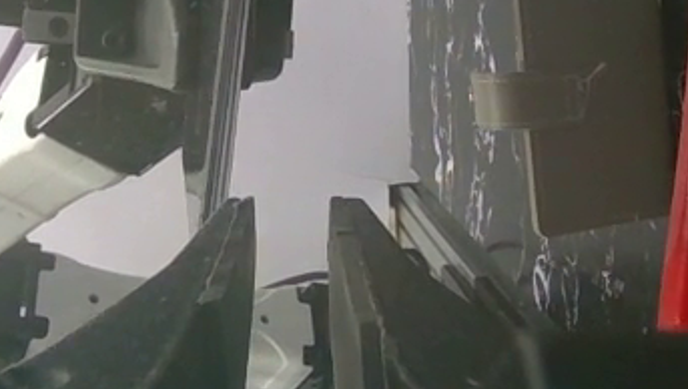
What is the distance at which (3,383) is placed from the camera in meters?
0.035

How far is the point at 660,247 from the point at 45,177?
11.06 inches

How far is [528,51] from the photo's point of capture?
0.334 meters

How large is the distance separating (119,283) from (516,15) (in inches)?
13.94

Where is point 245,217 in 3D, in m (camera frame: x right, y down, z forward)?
(-0.015, 0.003, 0.130)

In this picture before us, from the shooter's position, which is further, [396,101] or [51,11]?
[396,101]

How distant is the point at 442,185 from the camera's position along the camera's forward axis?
77.4 centimetres

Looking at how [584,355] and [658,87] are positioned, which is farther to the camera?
[658,87]

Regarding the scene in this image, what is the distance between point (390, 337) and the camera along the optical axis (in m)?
0.084

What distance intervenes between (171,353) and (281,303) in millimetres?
563

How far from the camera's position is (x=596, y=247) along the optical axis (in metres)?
0.459

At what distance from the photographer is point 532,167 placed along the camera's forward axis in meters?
0.339

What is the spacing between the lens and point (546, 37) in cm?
33.7

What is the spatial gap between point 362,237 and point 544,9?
9.56 inches

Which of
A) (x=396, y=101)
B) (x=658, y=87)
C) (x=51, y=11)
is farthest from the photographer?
(x=396, y=101)

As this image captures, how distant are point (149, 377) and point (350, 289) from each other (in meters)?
0.034

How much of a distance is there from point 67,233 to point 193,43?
0.813 metres

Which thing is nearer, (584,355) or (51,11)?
(584,355)

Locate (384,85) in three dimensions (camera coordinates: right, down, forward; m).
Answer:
(0.042, -0.119, 0.935)

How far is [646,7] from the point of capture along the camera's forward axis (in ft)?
1.175

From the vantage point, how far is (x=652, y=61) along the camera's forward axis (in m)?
0.360

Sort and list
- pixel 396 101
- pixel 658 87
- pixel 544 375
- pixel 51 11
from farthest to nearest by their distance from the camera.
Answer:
pixel 396 101 > pixel 658 87 > pixel 51 11 > pixel 544 375

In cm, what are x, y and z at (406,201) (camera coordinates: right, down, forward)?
(6.5, 0.6, 93.8)
